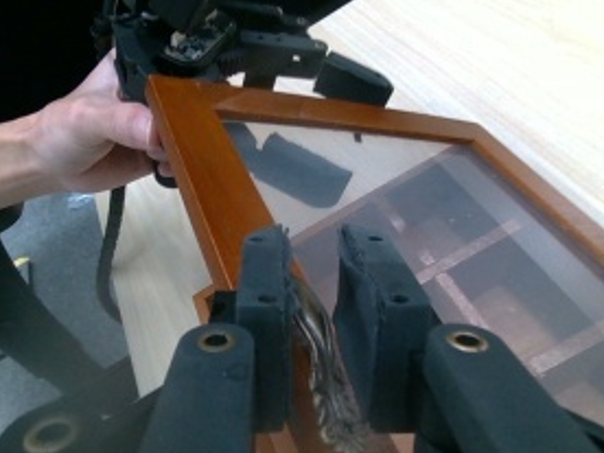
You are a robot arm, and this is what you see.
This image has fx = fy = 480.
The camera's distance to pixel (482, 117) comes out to 37.0 cm.
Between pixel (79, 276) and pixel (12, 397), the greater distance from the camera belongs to pixel (79, 276).
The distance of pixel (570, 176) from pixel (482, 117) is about 8.1 cm.
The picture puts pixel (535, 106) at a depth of 36.0 cm.
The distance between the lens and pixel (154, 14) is 22.3 cm.
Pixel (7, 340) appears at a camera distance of 44.2 cm.
